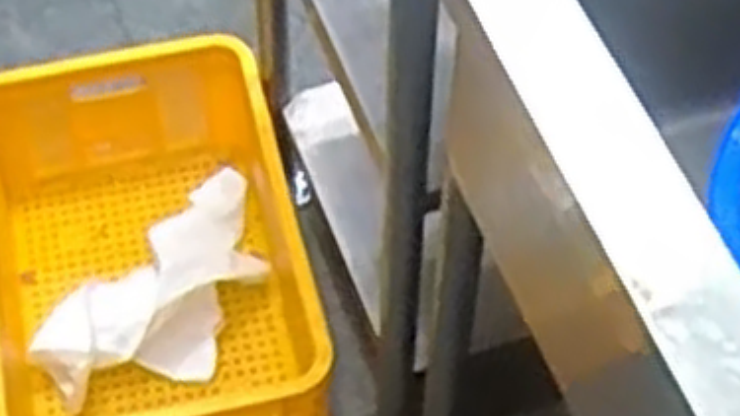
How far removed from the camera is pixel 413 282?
1307 mm

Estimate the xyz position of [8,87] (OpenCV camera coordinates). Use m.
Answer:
(-0.429, -0.144, 1.639)

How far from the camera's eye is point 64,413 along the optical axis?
1.55 m

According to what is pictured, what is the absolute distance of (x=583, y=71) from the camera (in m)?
0.80

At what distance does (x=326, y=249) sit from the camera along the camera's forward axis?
1.62 m

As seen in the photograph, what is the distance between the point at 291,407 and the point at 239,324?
237 mm

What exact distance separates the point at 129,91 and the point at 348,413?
0.49 metres

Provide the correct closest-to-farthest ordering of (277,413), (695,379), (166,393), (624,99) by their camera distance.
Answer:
1. (695,379)
2. (624,99)
3. (277,413)
4. (166,393)

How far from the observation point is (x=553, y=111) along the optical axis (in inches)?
30.39

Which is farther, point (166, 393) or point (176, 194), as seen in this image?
point (176, 194)

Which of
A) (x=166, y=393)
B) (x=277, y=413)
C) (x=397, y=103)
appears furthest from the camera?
(x=166, y=393)

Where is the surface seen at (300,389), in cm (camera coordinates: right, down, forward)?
(-7.1, 18.6, 143.3)

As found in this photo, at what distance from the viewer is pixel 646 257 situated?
2.376 feet

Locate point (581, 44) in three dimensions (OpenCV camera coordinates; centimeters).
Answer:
(12.2, -9.5, 82.1)

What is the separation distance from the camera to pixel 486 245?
1.12m

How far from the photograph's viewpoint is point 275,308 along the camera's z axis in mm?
1686

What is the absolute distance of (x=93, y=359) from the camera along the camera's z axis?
5.108ft

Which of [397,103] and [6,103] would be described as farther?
[6,103]

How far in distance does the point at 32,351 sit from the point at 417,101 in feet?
2.32

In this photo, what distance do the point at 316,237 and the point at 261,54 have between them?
225 millimetres

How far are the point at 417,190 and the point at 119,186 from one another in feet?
2.29

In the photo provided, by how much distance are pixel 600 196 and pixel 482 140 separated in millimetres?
324
